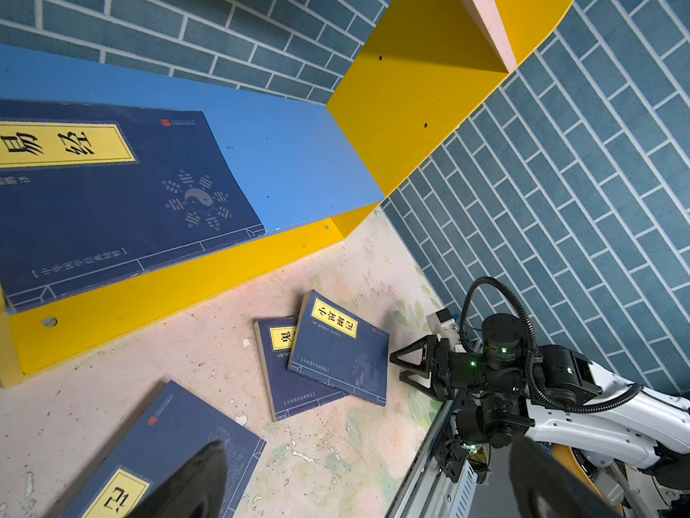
Approach-axis distance from fingertips to the emblem-marked navy book located at [112, 197], please.
=> ~6.6 inches
Test item: indicate whether the yellow label located at [54, 137] is located left or right of the gripper.
=> left
Depth estimate for the yellow label located at [54, 137], please.
=> ~8.2 inches
